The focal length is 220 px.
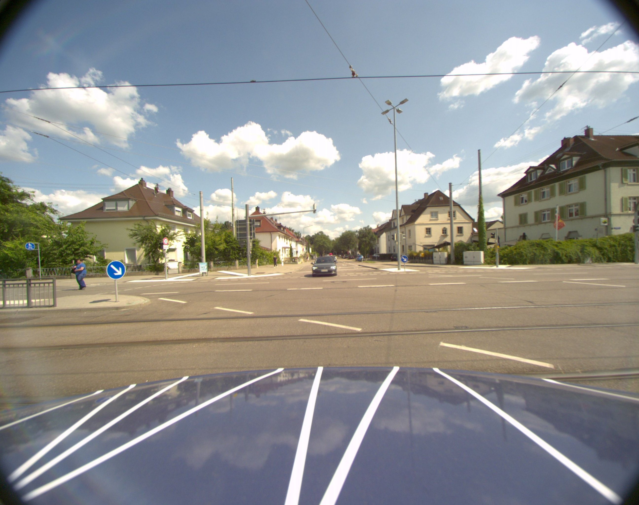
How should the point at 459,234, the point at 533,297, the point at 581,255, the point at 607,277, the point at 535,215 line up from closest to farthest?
1. the point at 533,297
2. the point at 607,277
3. the point at 581,255
4. the point at 535,215
5. the point at 459,234

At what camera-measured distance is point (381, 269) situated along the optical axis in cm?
2087

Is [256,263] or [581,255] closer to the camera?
[581,255]

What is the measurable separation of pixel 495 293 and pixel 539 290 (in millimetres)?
1779

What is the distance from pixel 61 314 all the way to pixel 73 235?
21.2 metres

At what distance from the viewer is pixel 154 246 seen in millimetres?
22444

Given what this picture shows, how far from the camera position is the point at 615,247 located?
19662 mm

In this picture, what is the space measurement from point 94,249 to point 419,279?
28.3 meters

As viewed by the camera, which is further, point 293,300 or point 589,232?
point 589,232

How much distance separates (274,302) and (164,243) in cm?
1581

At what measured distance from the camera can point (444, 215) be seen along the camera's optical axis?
1642 inches

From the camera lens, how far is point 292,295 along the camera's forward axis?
8.71m

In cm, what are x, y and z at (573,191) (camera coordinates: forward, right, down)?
(2669, 3004, -749)

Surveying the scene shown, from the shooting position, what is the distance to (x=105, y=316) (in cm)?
640

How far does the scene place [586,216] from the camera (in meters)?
25.6

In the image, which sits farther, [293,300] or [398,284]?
[398,284]

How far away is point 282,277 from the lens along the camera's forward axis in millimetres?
18389

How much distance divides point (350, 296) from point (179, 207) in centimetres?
3073

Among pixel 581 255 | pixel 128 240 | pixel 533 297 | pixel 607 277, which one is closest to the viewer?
pixel 533 297

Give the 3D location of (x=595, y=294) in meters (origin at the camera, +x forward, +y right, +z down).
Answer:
(6.99, 8.57, 1.23)

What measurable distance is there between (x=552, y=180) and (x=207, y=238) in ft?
141

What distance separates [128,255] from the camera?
980 inches

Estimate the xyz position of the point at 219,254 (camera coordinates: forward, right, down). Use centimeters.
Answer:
(2631, -1189, -6)
